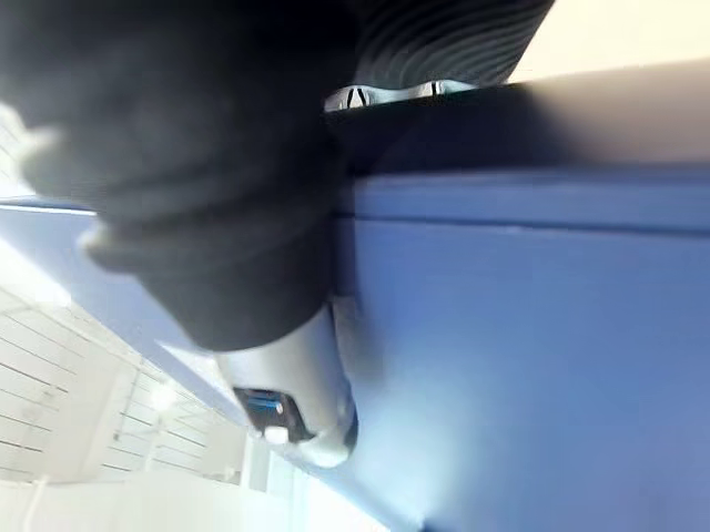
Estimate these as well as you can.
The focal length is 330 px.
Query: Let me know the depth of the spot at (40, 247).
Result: 14.0cm
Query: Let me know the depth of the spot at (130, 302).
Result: 15.0cm
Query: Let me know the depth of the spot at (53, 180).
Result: 5.3cm
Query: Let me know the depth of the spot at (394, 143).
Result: 6.3cm
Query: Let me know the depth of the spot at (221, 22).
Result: 4.3cm
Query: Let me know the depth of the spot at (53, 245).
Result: 13.1cm
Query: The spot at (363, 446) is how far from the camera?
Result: 14.7cm
